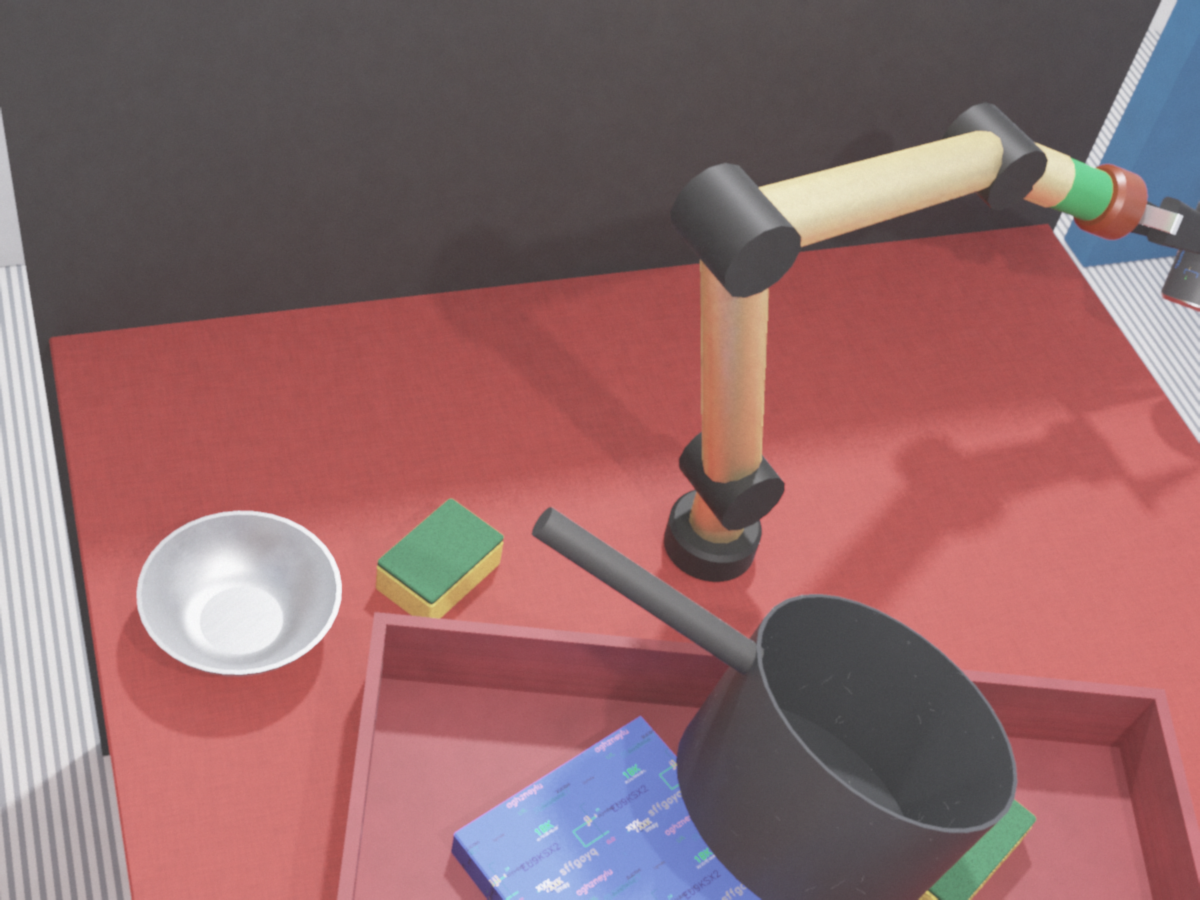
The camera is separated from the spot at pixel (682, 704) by 1.3 m.
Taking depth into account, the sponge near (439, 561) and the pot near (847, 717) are 0.3 m apart.
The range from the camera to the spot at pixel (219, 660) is 1.2 m.
